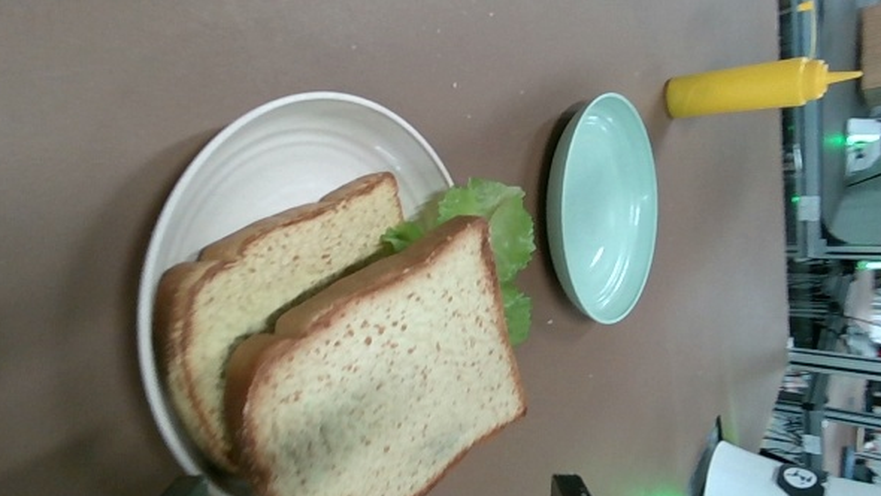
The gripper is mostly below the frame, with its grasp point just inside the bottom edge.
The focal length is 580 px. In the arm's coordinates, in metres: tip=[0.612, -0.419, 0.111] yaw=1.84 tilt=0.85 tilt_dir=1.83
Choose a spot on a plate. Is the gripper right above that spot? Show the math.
Plate: at (257, 157)
Spot straight below the gripper: (208, 413)
Offset right in the image ≈ 0.039 m
Offset up in the image ≈ 0.103 m
Image right, in the arm's axes = (cos(yaw), sin(yaw)) = (cos(1.84), sin(1.84)) = (-0.266, 0.964)
Image up, in the arm's axes = (-sin(yaw), cos(yaw)) = (-0.964, -0.266)
Move = offset right * image right + offset up * image up = 0.039 * (-0.266, 0.964) + 0.103 * (-0.964, -0.266) = (-0.110, 0.010) m
Target = tip + move = (0.612, -0.419) + (-0.110, 0.010) = (0.502, -0.409) m
Distance to move = sqrt((-0.110)^2 + 0.010^2) = 0.110 m
Lined up (within 0.02 m)? 0.110 >= 0.02, so no
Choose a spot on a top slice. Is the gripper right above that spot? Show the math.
Top slice: at (377, 387)
Spot straight below the gripper: (208, 413)
Offset right in the image ≈ 0.065 m
Offset up in the image ≈ 0.001 m
Image right, in the arm's axes = (cos(yaw), sin(yaw)) = (cos(1.84), sin(1.84)) = (-0.266, 0.964)
Image up, in the arm's axes = (-sin(yaw), cos(yaw)) = (-0.964, -0.266)
Move = offset right * image right + offset up * image up = 0.065 * (-0.266, 0.964) + 0.001 * (-0.964, -0.266) = (-0.018, 0.062) m
Target = tip + move = (0.612, -0.419) + (-0.018, 0.062) = (0.594, -0.357) m
Distance to move = sqrt((-0.018)^2 + 0.062^2) = 0.065 m
Lined up (within 0.02 m)? 0.065 >= 0.02, so no
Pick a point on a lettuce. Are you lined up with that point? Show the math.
Lettuce: at (503, 209)
Spot straight below the gripper: (208, 413)
Offset right in the image ≈ 0.177 m
Offset up in the image ≈ 0.078 m
Image right, in the arm's axes = (cos(yaw), sin(yaw)) = (cos(1.84), sin(1.84)) = (-0.266, 0.964)
Image up, in the arm's axes = (-sin(yaw), cos(yaw)) = (-0.964, -0.266)
Move = offset right * image right + offset up * image up = 0.177 * (-0.266, 0.964) + 0.078 * (-0.964, -0.266) = (-0.122, 0.150) m
Target = tip + move = (0.612, -0.419) + (-0.122, 0.150) = (0.490, -0.269) m
Distance to move = sqrt((-0.122)^2 + 0.150^2) = 0.193 m
Lined up (within 0.02 m)? 0.193 >= 0.02, so no
